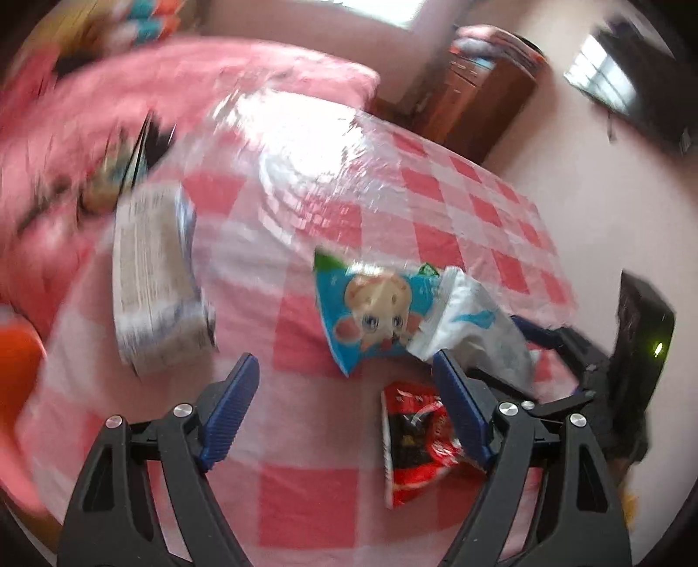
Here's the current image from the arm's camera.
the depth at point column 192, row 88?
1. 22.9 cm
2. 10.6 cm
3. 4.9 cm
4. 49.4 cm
4
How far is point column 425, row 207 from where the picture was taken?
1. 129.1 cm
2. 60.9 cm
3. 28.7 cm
3
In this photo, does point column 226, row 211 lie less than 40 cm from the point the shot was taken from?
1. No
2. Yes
2
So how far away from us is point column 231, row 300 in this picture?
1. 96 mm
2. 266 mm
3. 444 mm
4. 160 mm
4
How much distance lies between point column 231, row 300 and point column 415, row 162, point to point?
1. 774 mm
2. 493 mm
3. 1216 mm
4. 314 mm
4
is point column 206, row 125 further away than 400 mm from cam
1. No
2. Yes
1
